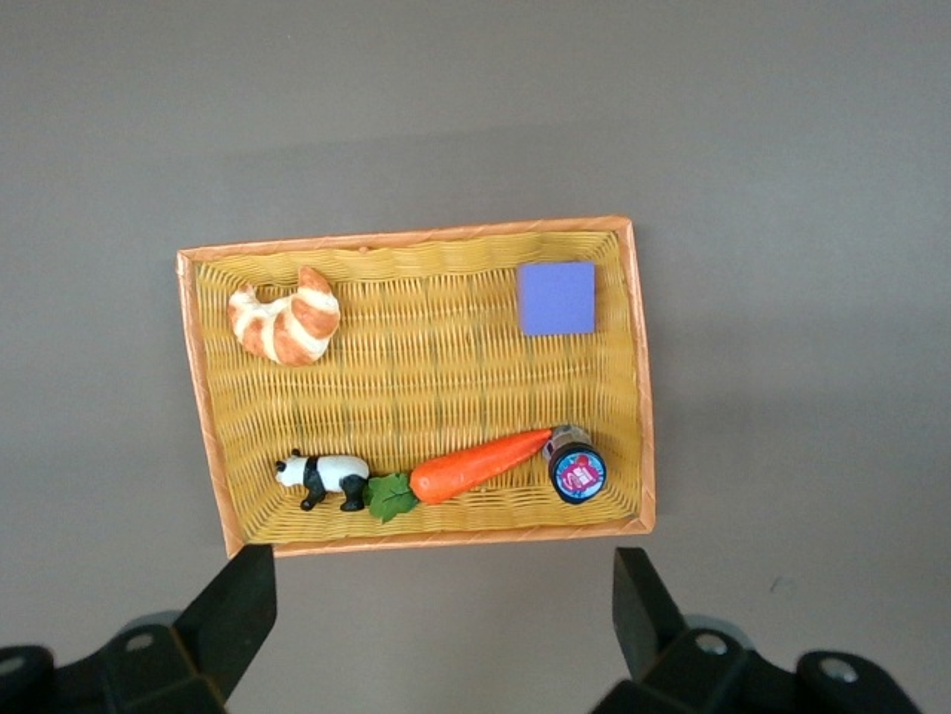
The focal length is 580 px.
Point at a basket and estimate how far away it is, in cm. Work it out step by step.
Location: (431, 371)
Endpoints: (198, 406), (648, 372)
Size in the image = √((648 - 198)² + (406 - 372)²) = 451 px
Physical size ≈ 39.6 cm
Distance from the camera = focal length × physical size / size in the image = 580 × 39.6 / 451 = 50.9 cm
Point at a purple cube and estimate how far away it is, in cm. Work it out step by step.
Location: (556, 290)
Endpoints: (519, 300), (594, 297)
Size in the image = √((594 - 519)² + (300 - 297)²) = 75 px
Physical size ≈ 6.3 cm
Distance from the camera = focal length × physical size / size in the image = 580 × 6.3 / 75 = 48.7 cm
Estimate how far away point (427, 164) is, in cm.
54.3
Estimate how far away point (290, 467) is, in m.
0.547
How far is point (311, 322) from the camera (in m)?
0.510
